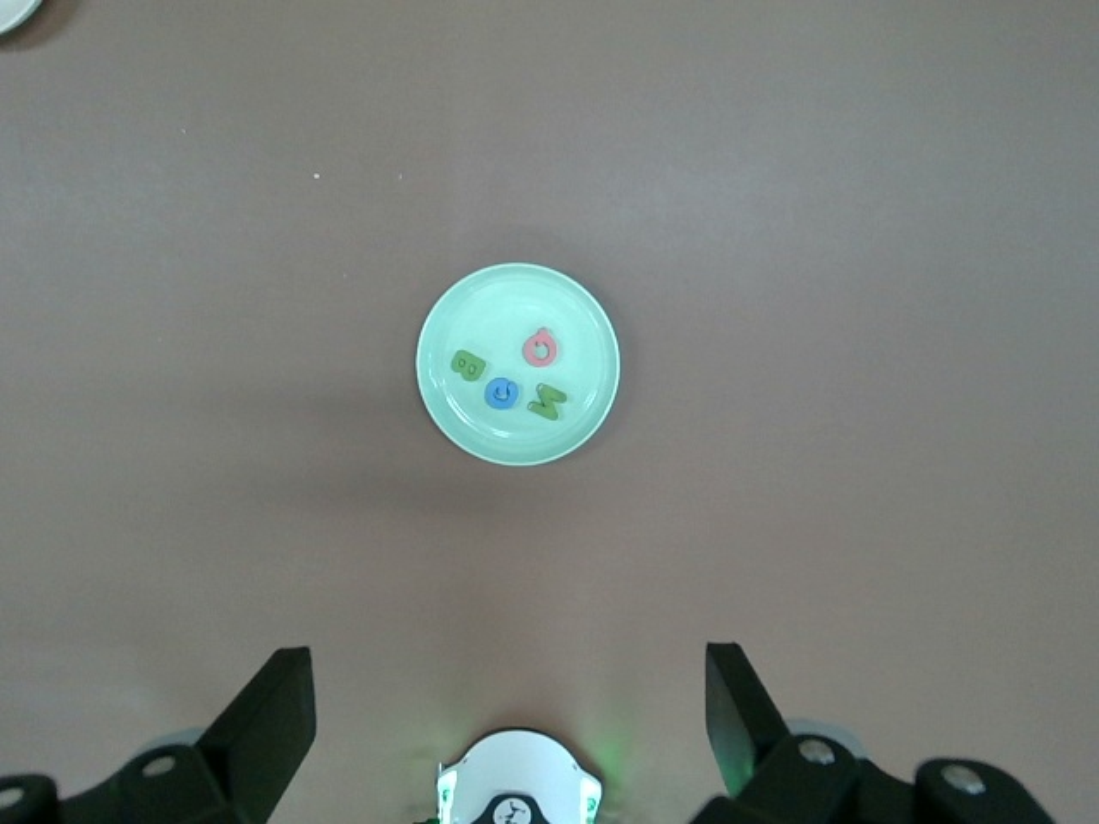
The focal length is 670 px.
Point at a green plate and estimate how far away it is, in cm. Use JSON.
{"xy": [517, 352], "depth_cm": 66.6}
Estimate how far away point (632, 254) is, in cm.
64.7
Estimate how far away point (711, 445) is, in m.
0.682
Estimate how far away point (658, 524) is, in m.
0.700
